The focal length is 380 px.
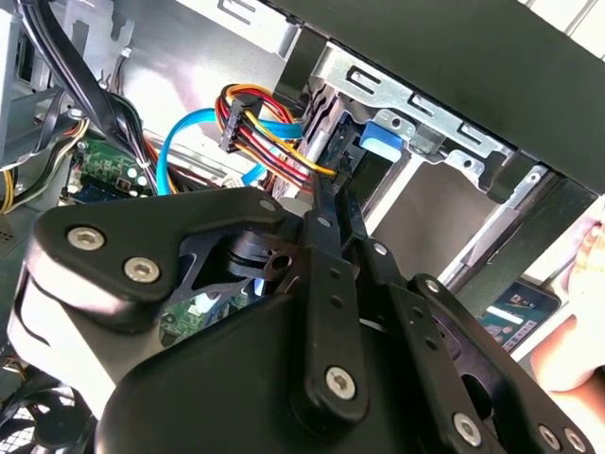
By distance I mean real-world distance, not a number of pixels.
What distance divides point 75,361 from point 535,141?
153 millimetres

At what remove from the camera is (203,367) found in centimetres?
6.5

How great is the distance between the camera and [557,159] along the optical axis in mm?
137

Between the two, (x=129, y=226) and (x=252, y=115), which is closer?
(x=129, y=226)

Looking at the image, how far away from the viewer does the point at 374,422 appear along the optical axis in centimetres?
6.9

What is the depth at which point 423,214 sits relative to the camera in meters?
0.25

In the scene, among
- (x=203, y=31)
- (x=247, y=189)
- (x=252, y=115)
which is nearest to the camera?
(x=247, y=189)

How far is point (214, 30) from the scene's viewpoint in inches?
10.62

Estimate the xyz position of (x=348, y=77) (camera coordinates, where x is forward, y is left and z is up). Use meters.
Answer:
(0.127, -0.016, 0.050)

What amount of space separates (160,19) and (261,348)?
27.4cm

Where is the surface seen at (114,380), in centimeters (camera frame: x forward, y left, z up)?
(6.2, 3.1, -2.6)

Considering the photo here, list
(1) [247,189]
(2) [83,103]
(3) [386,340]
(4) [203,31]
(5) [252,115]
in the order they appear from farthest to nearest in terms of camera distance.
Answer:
(4) [203,31]
(2) [83,103]
(5) [252,115]
(1) [247,189]
(3) [386,340]

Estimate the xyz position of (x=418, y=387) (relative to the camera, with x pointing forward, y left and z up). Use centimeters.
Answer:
(7.3, -2.3, -3.2)

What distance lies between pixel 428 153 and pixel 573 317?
38.0 centimetres

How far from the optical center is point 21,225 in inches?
12.36

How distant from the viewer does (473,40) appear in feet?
0.39

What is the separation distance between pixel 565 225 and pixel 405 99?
0.281 feet

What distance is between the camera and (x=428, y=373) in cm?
7.5

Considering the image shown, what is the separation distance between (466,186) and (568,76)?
0.09 meters

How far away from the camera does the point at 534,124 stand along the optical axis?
0.429 feet

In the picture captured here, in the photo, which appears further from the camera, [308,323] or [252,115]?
[252,115]

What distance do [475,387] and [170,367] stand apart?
8.0 cm
